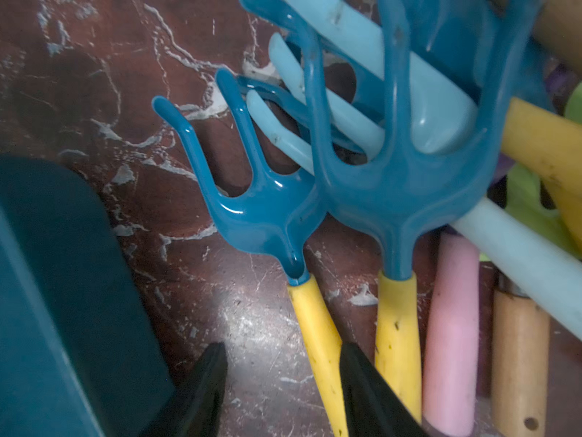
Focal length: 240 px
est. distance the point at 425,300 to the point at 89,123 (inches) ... 9
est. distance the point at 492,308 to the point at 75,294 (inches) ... 9
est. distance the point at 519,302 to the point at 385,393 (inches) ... 5
